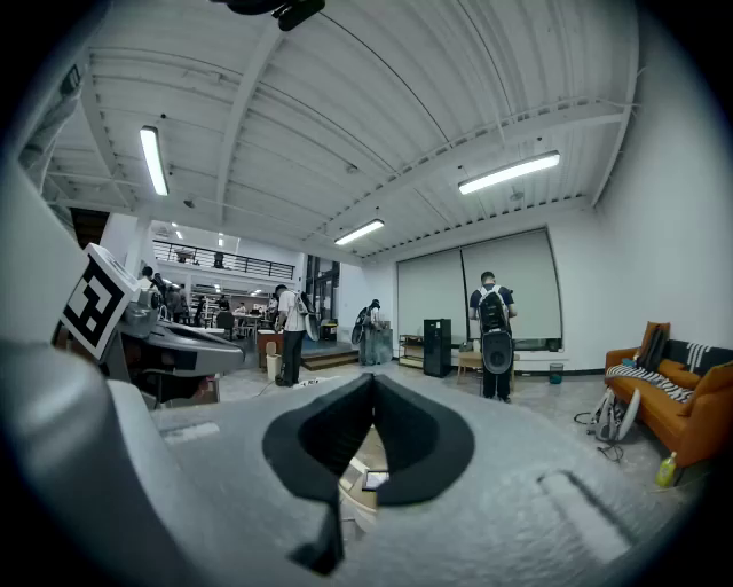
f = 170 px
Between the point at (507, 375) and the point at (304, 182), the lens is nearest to the point at (507, 375).
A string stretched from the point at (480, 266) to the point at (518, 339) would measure 1.62 meters.
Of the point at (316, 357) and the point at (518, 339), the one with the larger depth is the point at (316, 357).
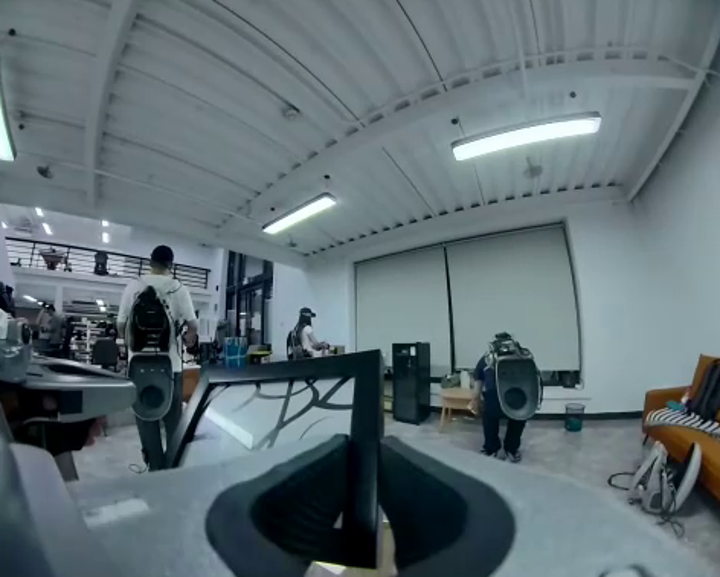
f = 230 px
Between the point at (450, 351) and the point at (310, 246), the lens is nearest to the point at (450, 351).
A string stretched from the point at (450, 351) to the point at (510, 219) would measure 2.11 meters.
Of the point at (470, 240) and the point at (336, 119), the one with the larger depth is the point at (470, 240).
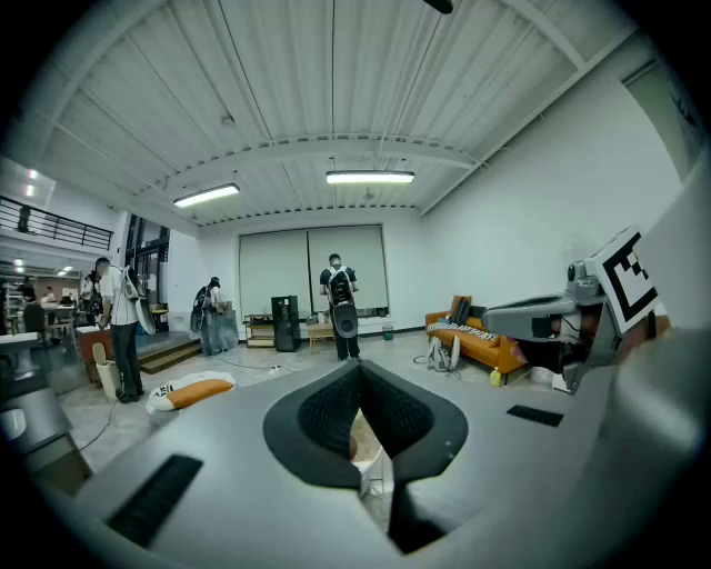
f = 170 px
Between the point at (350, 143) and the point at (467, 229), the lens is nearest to the point at (350, 143).
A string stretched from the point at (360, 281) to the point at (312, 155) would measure 2.76 meters.
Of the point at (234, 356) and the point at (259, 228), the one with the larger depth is the point at (259, 228).
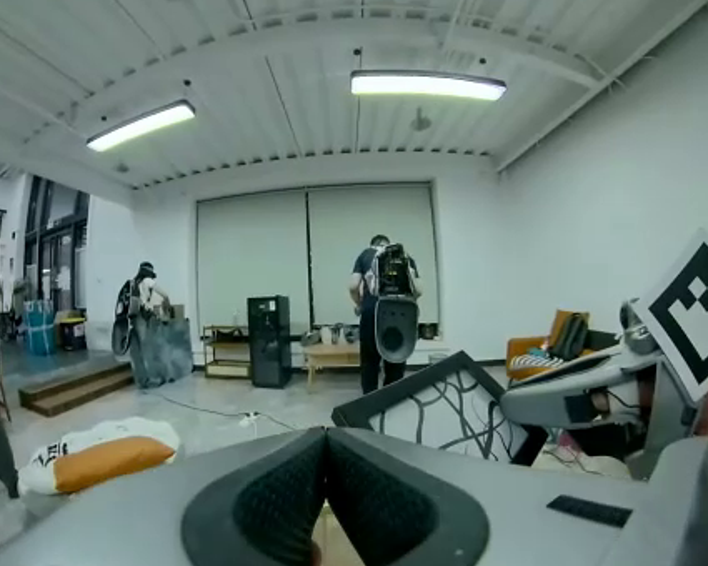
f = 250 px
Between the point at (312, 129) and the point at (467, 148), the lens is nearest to the point at (312, 129).
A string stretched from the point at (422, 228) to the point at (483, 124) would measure 1.56 meters.
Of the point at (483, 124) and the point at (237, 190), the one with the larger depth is the point at (237, 190).
